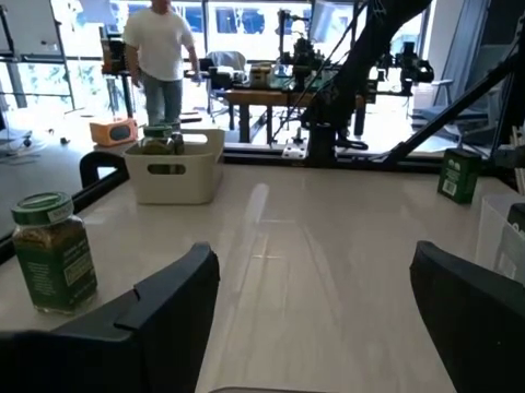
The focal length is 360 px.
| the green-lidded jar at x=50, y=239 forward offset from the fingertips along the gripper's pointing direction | 18.2 centimetres |
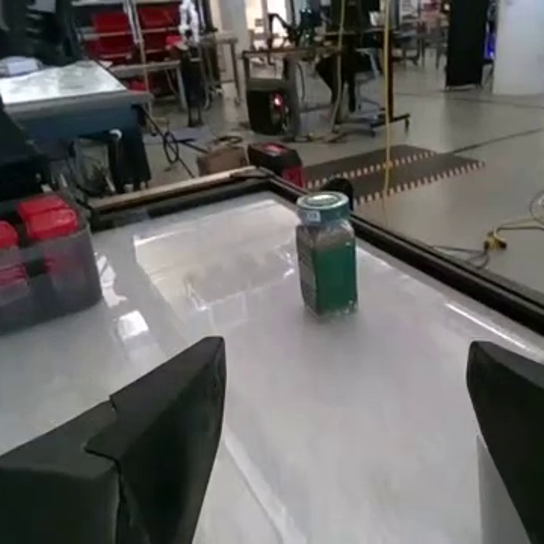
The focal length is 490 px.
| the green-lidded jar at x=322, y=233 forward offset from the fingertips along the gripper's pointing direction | 31.7 centimetres |
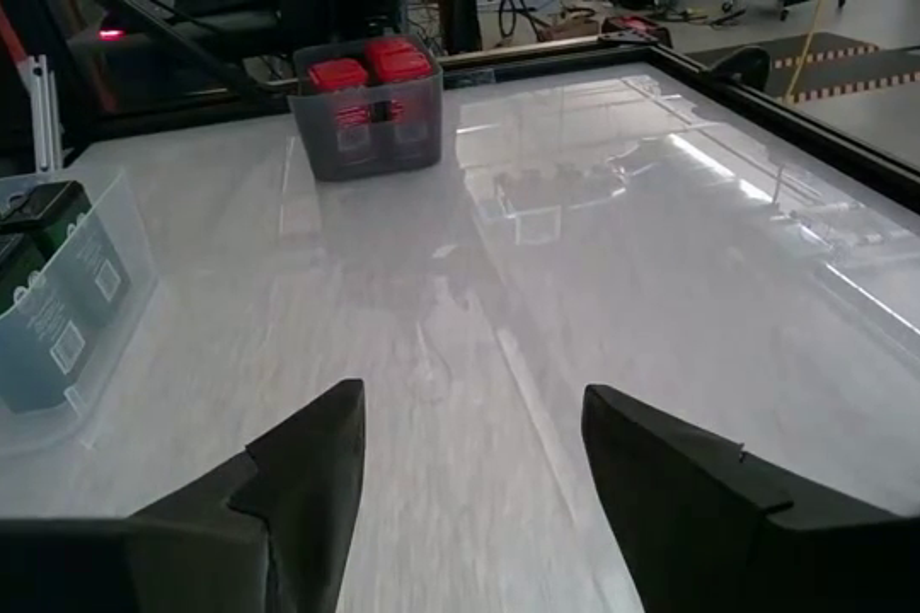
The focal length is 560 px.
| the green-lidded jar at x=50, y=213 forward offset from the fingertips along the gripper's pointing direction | 22.7 centimetres |
